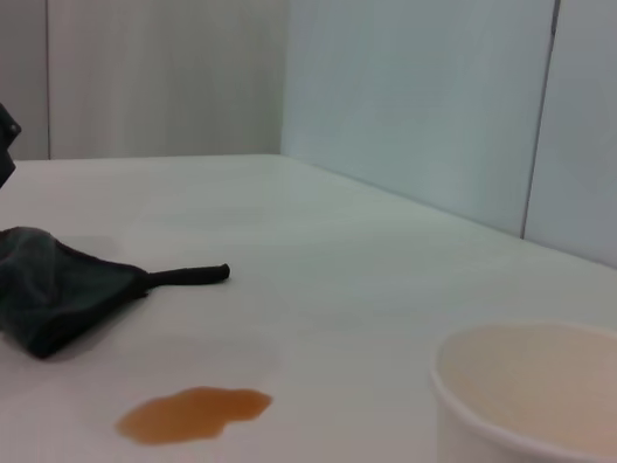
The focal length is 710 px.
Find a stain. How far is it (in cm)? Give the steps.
Pixel: (199, 413)
Opposite edges: (117, 425), (270, 403)
Span in the image = √((270 - 117)² + (425 - 403)²) = 155 px
Actual span ≈ 6.0 cm
Distance from the camera = focal length · actual span / span in the image = 710 · 6.0 / 155 = 27.5 cm
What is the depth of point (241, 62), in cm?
108.8
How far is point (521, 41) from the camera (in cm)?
58.5
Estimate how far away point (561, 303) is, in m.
0.458
